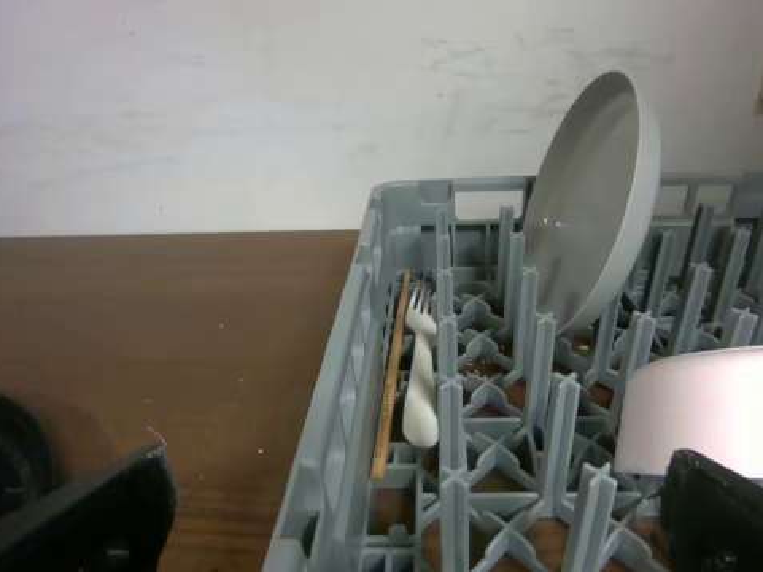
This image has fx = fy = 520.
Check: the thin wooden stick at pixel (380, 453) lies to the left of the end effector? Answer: Yep.
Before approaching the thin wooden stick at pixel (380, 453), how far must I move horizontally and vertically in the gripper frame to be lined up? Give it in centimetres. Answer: Left: 2.2 cm, down: 14.1 cm.
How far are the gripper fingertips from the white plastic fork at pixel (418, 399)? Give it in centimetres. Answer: Roughly 23.6 cm.
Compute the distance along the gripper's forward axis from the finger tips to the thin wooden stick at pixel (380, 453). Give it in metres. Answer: Roughly 0.158 m.
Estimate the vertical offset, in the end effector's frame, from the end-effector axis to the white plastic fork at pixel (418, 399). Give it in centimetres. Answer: Down: 13.1 cm.
